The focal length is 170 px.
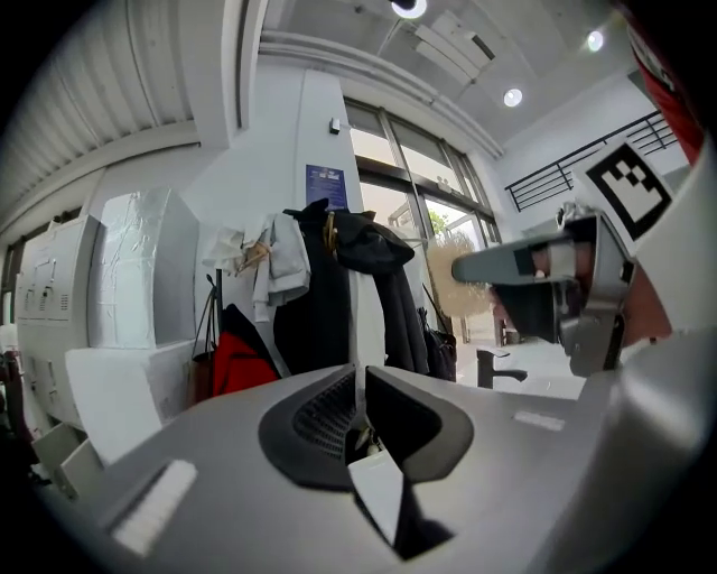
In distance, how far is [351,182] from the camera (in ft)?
4.161

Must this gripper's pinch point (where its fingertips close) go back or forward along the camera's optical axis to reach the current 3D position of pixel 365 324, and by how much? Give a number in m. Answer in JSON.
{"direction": "forward", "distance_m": 0.487}

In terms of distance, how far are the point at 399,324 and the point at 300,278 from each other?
1.522 feet

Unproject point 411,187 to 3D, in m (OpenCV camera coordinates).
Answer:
(0.742, -1.300, 2.052)

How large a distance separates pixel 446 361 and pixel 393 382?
1005 mm

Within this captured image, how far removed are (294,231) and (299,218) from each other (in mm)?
117

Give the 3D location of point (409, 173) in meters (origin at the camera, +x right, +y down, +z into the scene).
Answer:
(0.739, -1.555, 2.074)

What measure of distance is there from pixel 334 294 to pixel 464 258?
51.7cm

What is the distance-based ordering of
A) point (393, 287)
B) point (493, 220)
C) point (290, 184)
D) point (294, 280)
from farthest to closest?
point (493, 220), point (290, 184), point (393, 287), point (294, 280)

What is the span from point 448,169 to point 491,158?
2.814m

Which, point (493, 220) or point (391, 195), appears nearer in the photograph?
point (391, 195)

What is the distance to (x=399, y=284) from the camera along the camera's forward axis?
2.528 ft

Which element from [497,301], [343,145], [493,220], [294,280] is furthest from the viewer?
[493,220]

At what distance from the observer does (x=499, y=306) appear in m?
0.130

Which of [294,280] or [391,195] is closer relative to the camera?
[294,280]

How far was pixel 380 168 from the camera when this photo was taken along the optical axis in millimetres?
1844

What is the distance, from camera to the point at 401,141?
2.480 m

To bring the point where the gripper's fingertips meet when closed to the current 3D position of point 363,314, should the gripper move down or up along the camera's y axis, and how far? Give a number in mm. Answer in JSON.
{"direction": "down", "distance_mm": 59}

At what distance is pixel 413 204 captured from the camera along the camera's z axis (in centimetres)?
204.7

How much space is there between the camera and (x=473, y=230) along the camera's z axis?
2835 mm

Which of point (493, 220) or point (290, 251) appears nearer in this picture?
point (290, 251)

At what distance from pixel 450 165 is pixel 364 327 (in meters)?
4.294

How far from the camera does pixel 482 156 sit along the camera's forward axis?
11.286ft

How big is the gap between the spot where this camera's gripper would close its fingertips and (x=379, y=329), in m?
0.519

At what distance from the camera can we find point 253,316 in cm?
81.5

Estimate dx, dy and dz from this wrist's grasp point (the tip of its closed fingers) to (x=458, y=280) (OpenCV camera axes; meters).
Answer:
(0.088, -0.056, 0.035)

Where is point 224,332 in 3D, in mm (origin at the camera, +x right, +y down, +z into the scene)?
(-514, 190, 545)
